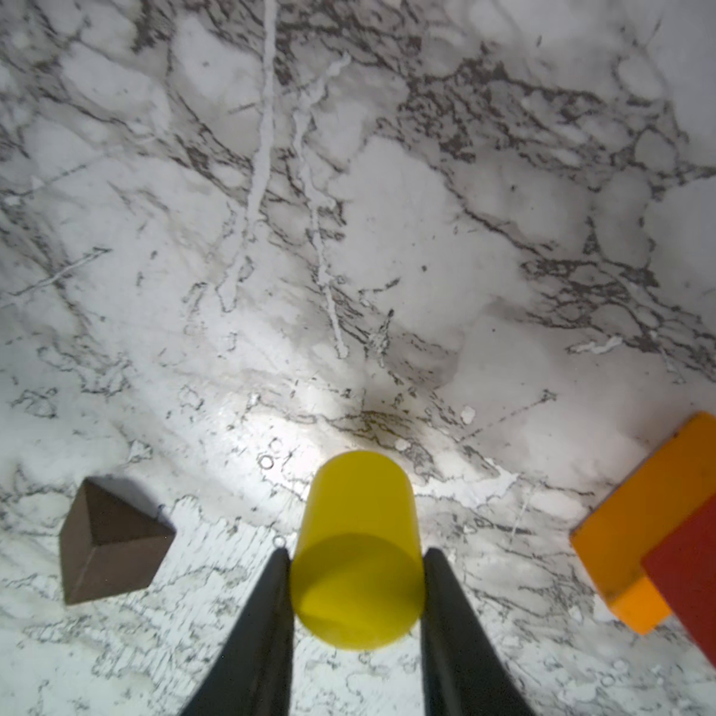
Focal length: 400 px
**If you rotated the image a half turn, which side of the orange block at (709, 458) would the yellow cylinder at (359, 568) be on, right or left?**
Right

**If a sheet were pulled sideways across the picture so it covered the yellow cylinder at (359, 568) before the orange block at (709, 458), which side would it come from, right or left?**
Left

